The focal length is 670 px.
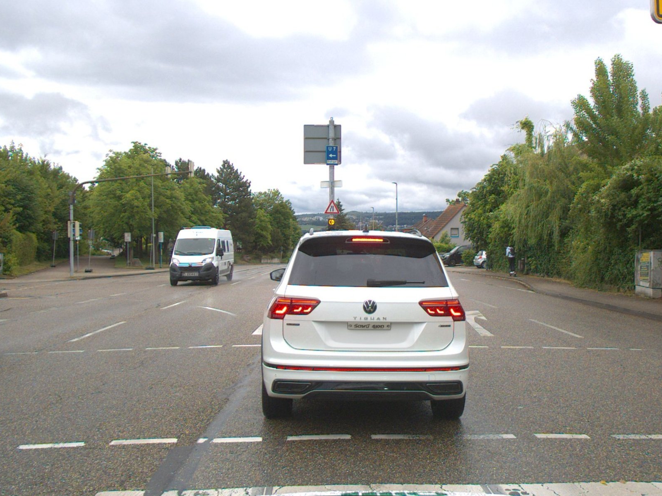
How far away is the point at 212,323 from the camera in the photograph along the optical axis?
1393cm

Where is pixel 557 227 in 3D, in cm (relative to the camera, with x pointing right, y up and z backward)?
(1049, 92, -3051)

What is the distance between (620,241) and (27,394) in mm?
20051

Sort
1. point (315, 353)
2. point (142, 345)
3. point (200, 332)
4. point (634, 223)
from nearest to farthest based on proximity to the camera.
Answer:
point (315, 353), point (142, 345), point (200, 332), point (634, 223)

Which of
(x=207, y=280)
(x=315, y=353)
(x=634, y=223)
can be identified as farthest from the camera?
(x=207, y=280)

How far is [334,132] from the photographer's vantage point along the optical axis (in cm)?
3539

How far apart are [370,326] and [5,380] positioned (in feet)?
16.9

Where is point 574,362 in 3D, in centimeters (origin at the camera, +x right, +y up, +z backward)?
(337, -152, -913)

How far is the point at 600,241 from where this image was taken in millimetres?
23915

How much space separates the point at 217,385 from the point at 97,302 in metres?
14.7

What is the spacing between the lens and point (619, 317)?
51.6ft

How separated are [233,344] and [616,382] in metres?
5.89

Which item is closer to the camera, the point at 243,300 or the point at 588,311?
the point at 588,311

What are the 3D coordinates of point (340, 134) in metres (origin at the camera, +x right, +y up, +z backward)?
(0.50, 5.75, -35.56)

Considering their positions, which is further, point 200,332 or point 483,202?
point 483,202

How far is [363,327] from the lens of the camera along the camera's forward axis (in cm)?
530

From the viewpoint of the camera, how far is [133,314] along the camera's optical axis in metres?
16.4

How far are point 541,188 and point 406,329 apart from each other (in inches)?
1176

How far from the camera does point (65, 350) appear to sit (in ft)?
34.8

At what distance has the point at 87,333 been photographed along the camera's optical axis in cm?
1285

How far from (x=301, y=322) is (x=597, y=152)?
833 inches

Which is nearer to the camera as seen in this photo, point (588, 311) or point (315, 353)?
point (315, 353)

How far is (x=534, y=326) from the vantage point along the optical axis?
1344cm
